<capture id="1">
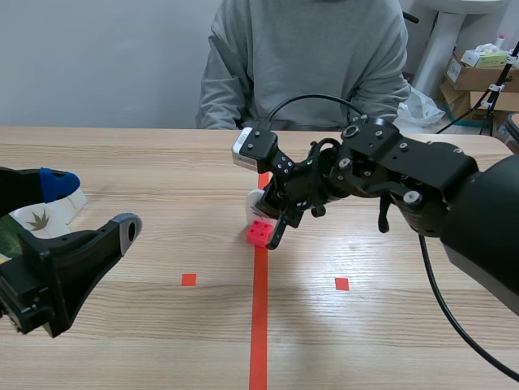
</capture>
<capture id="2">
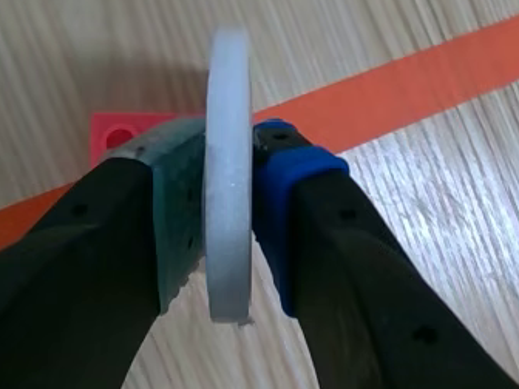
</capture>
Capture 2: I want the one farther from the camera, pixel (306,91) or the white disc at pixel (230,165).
pixel (306,91)
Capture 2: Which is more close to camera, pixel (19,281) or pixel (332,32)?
pixel (19,281)
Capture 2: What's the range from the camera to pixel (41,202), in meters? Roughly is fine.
~0.17 meters
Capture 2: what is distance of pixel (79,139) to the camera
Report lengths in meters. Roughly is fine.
~0.17 meters
